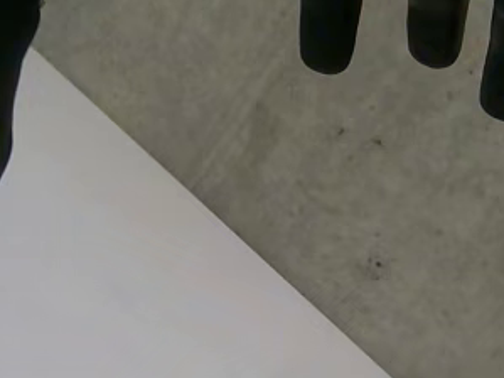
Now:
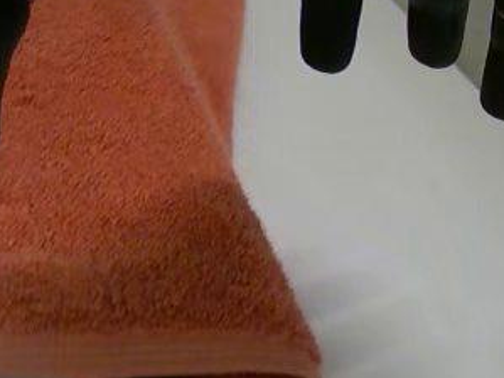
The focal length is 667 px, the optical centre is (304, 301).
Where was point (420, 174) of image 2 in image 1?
[99, 275]
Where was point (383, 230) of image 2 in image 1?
[47, 336]
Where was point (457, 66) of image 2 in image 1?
[159, 163]
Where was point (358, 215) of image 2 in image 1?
[18, 325]
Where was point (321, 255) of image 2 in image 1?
out of view
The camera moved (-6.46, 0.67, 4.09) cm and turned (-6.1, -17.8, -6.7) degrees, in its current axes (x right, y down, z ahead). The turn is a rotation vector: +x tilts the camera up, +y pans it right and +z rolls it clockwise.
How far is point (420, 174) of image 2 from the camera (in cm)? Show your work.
In image 1: (99, 275)
Lens distortion: small
Corrected for the turn = (99, 275) rotated by (6.1, 17.8, 6.7) degrees = (319, 194)
Disparity in x = 319 - 420 = -101 px
Pixels from centre = 319 - 304 = 15 px
Depth = (focal length × move right - pixels from centre × move ahead) / disparity = (667 × (-6.46) - 15 × 4.09) / (-101) = (-4308.82 - 61.35) / (-101) = -4370.17 / (-101) = 43.3 cm
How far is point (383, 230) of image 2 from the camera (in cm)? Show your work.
In image 1: (47, 336)
Lens distortion: small
Corrected for the turn = (47, 336) rotated by (6.1, 17.8, 6.7) degrees = (267, 248)
Disparity in x = 267 - 383 = -116 px
Pixels from centre = 267 - 304 = -37 px
Depth = (focal length × move right - pixels from centre × move ahead) / disparity = (667 × (-6.46) - (-37) × 4.09) / (-116) = (-4308.82 - (-151.33)) / (-116) = -4157.49 / (-116) = 35.8 cm
